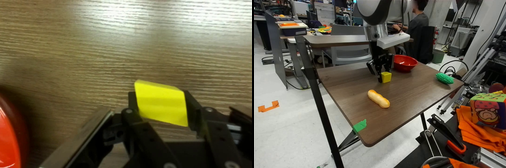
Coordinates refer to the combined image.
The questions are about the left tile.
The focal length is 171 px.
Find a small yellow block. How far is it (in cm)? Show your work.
Pixel: (162, 102)
Opposite edges: (136, 97), (186, 107)
Size in pixels = √((186 − 136)² + (107 − 97)²) = 51 px
True size ≈ 4.3 cm
Distance from the camera = focal length × true size ÷ size in pixels = 171 × 4.3 ÷ 51 = 14.4 cm
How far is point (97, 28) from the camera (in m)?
0.190
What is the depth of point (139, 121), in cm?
11.1
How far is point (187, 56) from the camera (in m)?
0.178
